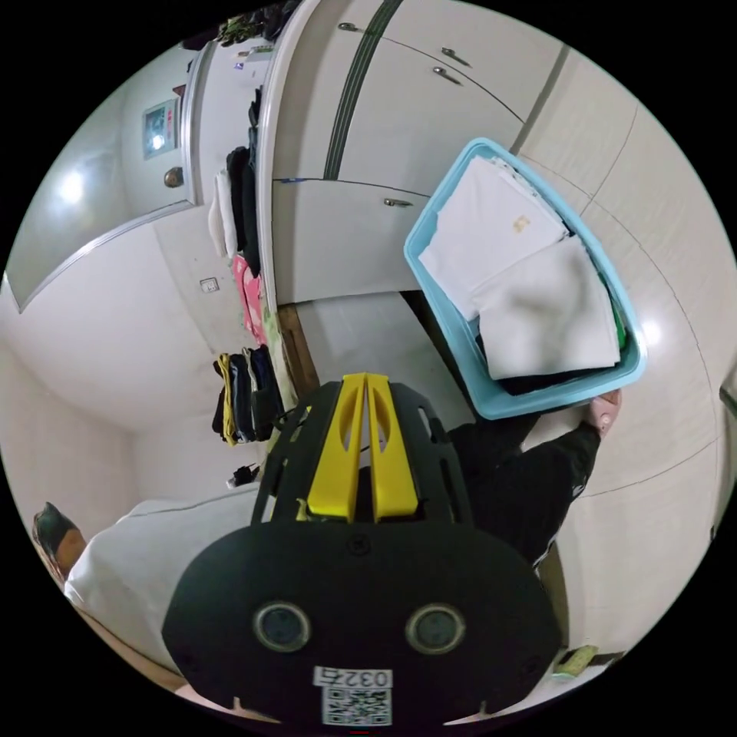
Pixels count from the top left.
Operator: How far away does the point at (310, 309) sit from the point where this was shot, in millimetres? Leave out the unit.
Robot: 586
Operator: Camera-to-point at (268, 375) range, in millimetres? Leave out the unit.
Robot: 679
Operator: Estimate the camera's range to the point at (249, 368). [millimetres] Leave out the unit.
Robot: 660
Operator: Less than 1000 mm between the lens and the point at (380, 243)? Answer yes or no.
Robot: Yes
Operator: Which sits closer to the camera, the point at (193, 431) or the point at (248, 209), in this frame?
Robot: point at (248, 209)
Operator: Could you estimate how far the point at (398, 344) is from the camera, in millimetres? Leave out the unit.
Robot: 618
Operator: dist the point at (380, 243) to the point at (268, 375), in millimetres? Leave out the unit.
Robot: 530
